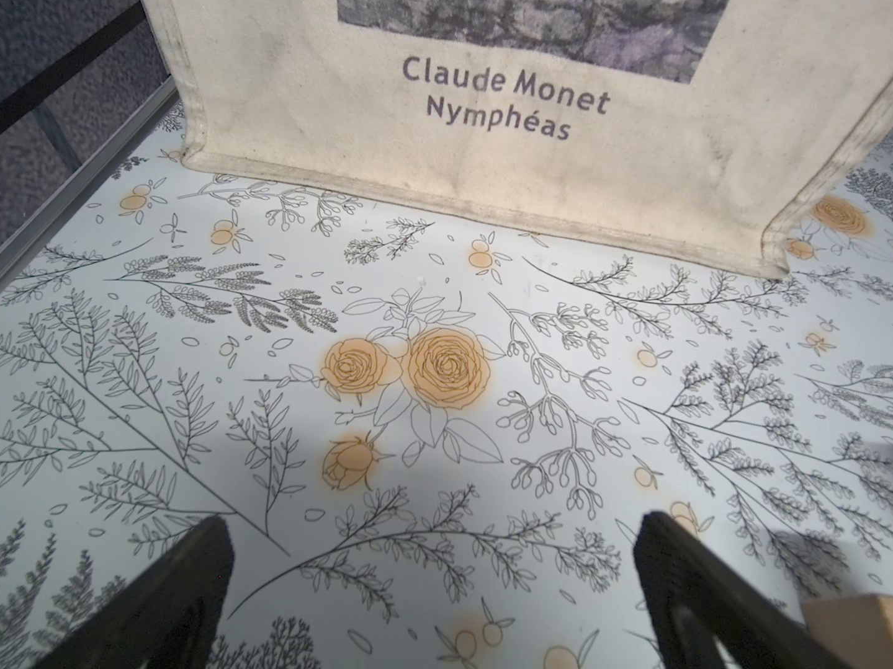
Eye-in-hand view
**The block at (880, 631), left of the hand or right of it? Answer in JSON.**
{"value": "right"}

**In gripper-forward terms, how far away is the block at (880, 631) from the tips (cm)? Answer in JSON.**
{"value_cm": 0.5}

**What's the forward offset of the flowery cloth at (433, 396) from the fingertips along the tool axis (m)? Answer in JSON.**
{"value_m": 0.081}

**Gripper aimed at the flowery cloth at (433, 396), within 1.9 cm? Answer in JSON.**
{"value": false}

